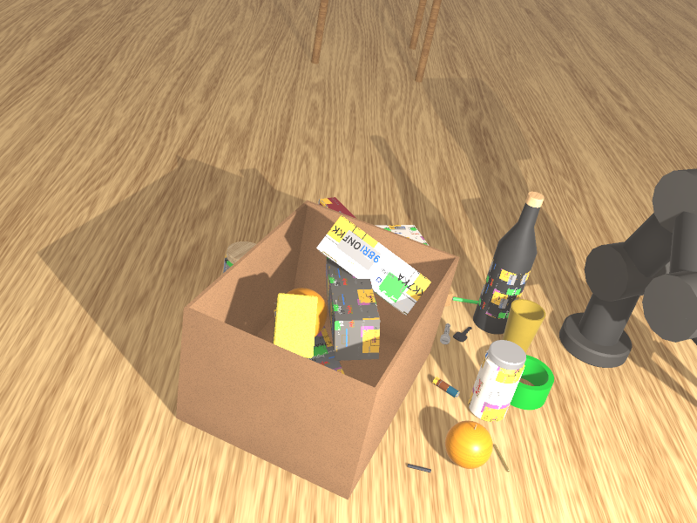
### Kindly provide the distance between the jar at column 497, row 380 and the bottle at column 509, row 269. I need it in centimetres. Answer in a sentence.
The estimated distance from the bottle at column 509, row 269 to the jar at column 497, row 380 is 27 centimetres.

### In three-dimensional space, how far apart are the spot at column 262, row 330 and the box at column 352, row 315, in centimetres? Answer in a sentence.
The distance from the spot at column 262, row 330 to the box at column 352, row 315 is 32 centimetres.

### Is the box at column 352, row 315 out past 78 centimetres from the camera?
Yes

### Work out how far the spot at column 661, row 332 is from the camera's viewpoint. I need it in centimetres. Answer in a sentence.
Along the camera's viewing axis, the spot at column 661, row 332 is 119 centimetres out.

